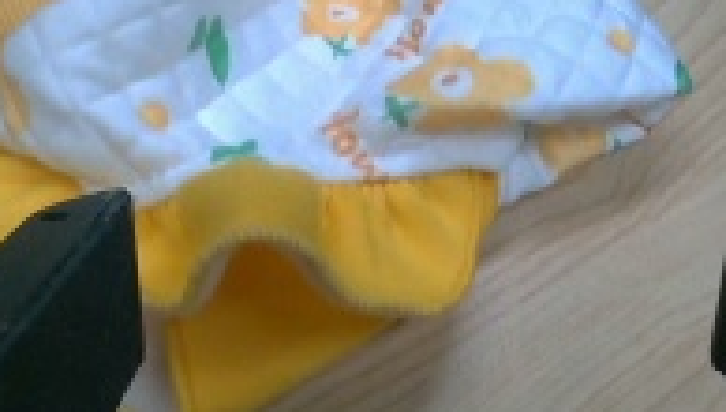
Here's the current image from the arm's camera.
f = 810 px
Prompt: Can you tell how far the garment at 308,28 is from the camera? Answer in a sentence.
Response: The depth is 7.4 inches.

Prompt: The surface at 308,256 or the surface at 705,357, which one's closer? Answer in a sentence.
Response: It looks like the surface at 308,256 is nearer.

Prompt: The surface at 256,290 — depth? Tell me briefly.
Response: Approximately 6.1 inches.

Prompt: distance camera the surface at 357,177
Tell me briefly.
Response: Depth: 6.2 inches.

